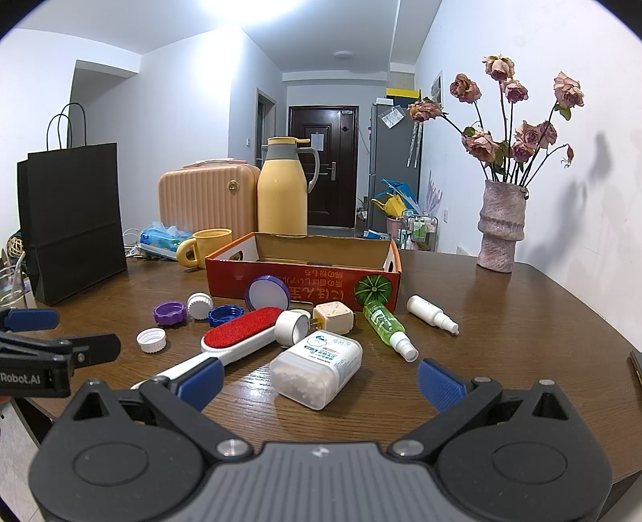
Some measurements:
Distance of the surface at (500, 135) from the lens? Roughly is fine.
about 102 cm
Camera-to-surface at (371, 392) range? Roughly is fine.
about 30 cm
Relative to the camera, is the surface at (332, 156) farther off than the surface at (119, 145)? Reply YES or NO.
YES
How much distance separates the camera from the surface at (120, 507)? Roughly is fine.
about 3 cm
